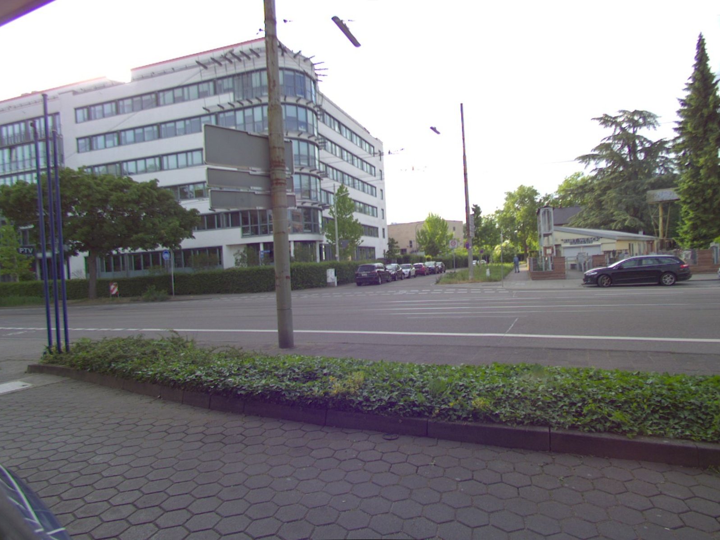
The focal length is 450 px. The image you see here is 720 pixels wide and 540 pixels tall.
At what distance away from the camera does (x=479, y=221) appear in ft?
126

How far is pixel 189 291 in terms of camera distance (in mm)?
34713

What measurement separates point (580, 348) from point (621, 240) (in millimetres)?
37854

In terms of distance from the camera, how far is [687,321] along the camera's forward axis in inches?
400

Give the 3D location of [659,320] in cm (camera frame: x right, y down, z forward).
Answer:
(723, 118, 1059)

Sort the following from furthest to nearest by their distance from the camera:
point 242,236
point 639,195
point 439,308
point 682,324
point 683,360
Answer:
point 639,195
point 242,236
point 439,308
point 682,324
point 683,360

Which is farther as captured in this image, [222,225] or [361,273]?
[222,225]

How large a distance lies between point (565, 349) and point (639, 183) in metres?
74.2

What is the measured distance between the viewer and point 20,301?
34932 millimetres

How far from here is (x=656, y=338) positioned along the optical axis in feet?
28.9

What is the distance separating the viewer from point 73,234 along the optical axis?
3201 cm

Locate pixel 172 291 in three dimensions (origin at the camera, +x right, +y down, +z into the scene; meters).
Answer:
(-12.97, 1.46, 31.63)

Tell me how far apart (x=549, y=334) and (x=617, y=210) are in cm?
6750

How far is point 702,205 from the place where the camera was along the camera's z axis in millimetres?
37757

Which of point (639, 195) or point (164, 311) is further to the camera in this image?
point (639, 195)

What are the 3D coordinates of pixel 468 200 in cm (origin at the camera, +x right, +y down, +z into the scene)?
(741, -459, 3030)

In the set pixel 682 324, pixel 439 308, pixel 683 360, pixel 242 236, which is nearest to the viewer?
pixel 683 360

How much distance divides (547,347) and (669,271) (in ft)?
59.5

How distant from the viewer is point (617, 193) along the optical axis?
6789 centimetres

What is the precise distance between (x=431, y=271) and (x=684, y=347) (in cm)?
4767

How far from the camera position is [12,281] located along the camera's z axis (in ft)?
160

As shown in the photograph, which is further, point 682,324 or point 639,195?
point 639,195

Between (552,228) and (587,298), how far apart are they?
509 inches
